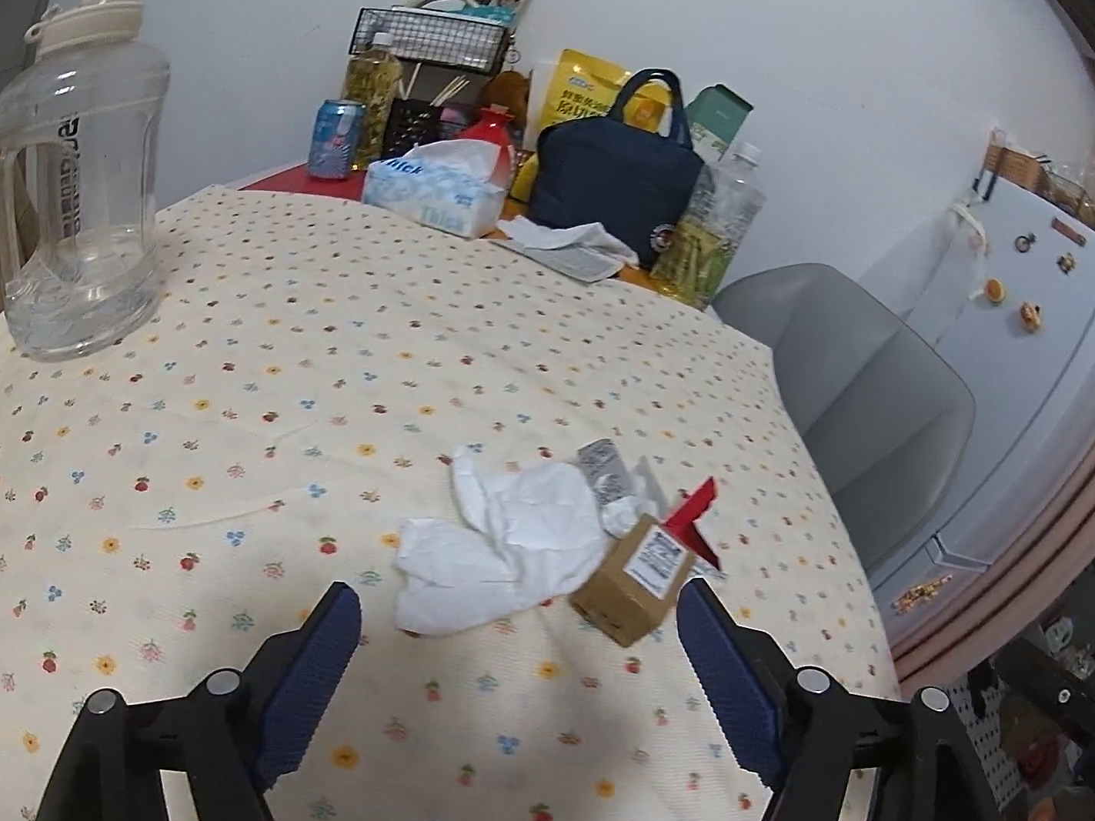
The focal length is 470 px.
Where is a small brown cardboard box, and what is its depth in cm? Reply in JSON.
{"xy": [629, 595], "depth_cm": 16.5}
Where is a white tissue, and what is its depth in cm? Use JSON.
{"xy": [531, 543], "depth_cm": 16.6}
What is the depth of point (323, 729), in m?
0.122
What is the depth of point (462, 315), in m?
0.331
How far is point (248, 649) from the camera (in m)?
0.131
